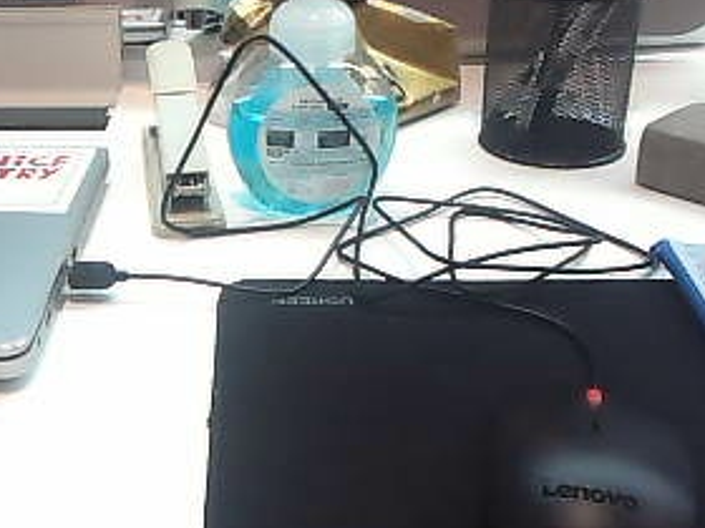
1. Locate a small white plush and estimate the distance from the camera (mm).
no small white plush visible
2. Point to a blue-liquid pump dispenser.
(308, 111)
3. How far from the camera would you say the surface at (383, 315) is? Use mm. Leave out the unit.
501
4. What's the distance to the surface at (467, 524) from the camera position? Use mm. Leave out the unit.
375
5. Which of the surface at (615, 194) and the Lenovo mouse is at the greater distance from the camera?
surface at (615, 194)
